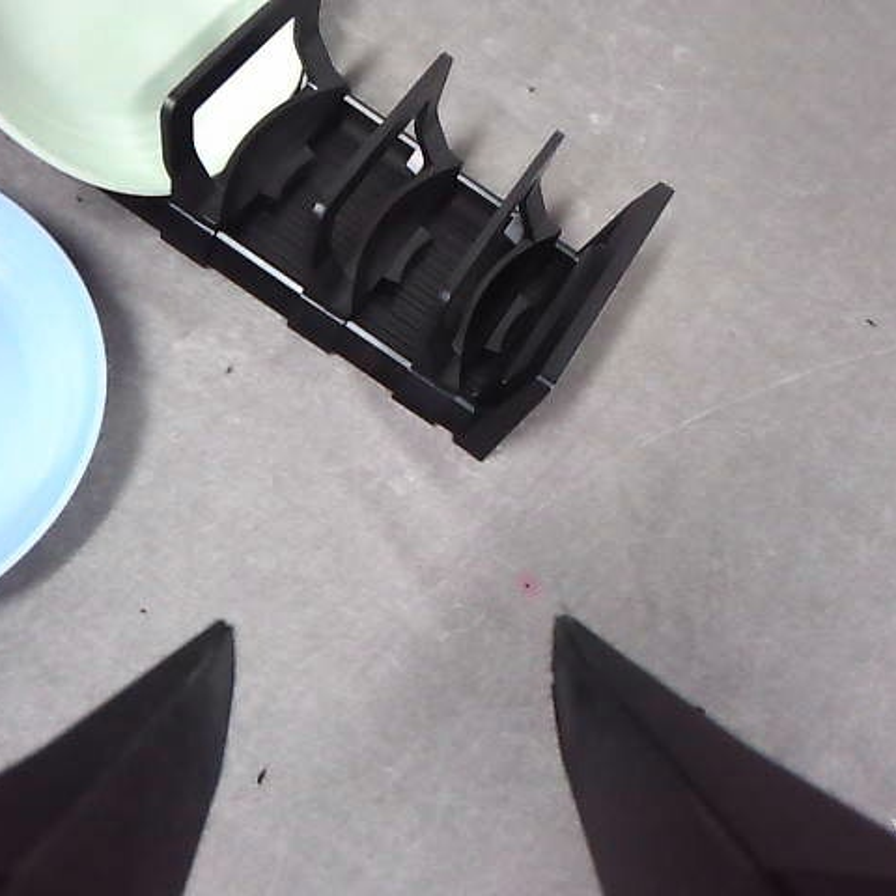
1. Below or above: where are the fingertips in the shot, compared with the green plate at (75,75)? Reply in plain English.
The fingertips appear below the green plate at (75,75) in the shot.
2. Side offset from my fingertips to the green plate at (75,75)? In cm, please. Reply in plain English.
The horizontal offset in the image from the tool tip to the green plate at (75,75) is 12.6 cm left.
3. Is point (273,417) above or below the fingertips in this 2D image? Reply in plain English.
In the 2D image, point (273,417) is above the fingertips.
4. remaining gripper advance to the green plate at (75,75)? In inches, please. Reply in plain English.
To be level with the green plate at (75,75), the gripper must still advance 10.3 in.
